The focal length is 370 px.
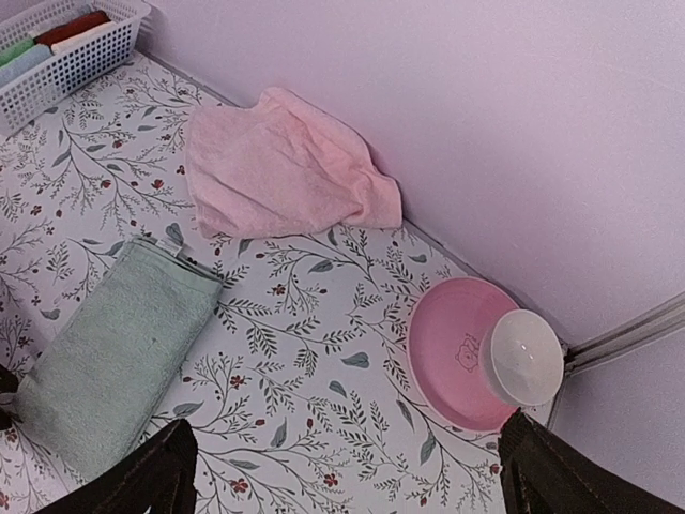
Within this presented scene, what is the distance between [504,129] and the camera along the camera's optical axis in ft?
1.15

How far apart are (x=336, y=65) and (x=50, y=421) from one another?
0.51 meters

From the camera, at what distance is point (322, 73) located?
425 millimetres

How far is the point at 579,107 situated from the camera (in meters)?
0.28

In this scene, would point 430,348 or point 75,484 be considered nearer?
point 75,484

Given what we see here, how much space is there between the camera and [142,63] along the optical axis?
53.0cm

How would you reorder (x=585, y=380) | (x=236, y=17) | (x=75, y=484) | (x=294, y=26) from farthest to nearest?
(x=585, y=380) > (x=236, y=17) > (x=294, y=26) > (x=75, y=484)

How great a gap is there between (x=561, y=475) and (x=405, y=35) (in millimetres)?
394

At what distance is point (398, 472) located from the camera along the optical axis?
33.7 centimetres

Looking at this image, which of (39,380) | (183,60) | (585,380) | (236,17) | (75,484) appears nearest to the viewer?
(75,484)

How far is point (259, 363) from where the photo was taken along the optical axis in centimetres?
35.7

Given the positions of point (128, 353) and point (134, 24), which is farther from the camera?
point (134, 24)

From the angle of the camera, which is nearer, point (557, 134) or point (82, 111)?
point (557, 134)

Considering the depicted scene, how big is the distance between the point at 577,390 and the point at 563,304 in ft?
0.48

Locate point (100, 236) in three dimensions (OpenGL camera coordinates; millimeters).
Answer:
(-292, 22, -369)

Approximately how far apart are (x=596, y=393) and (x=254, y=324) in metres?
0.48

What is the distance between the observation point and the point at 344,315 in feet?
1.35

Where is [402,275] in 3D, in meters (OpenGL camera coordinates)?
(0.075, -0.026, -0.460)

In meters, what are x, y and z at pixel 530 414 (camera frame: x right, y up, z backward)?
(0.245, -0.211, -0.407)

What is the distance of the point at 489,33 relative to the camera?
0.944 feet

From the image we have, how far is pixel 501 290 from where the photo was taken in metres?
0.46

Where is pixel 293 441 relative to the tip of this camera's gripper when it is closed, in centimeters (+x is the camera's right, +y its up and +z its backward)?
(-5.1, -13.3, -23.5)

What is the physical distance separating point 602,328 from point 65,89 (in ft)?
2.99

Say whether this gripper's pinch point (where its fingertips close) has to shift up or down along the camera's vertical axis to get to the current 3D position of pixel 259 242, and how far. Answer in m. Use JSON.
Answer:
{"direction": "up", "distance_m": 0.067}

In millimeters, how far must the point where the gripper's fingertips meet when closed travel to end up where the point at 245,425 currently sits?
275

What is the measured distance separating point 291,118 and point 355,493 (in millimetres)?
468

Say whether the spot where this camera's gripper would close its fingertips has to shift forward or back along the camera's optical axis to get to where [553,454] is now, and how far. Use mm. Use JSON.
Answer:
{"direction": "back", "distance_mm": 28}
